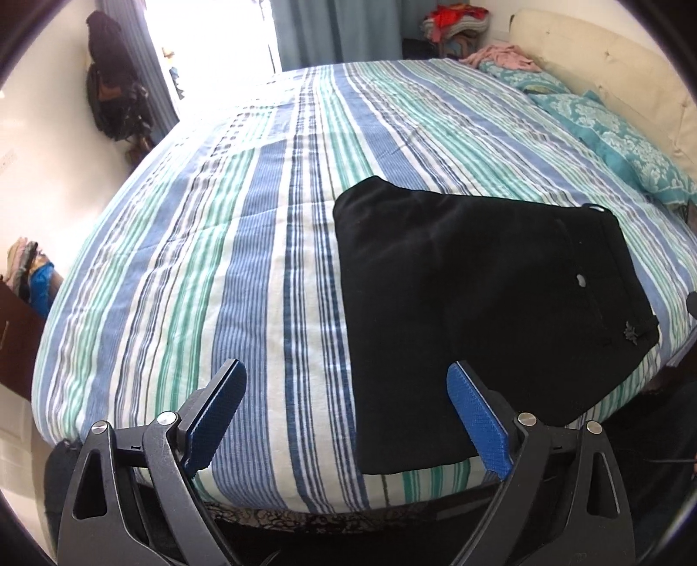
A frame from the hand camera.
### Need the closer of the striped bed at 262,261 and the black pants at 479,305 to the camera. Tell me briefly.
Going with the black pants.

### Distance from camera: which is greater, the point at 353,459 or the point at 393,139? Tell me briefly.
Probably the point at 393,139.

### Is the point at 389,119 nearer than 100 centimetres to the camera or not? Reply YES or NO.
YES

### Camera distance of the point at 201,375? Answer in a sentence.
The depth is 19.8 centimetres.

### The point at 262,75: less than 150 centimetres from camera? Reply YES or NO.
NO

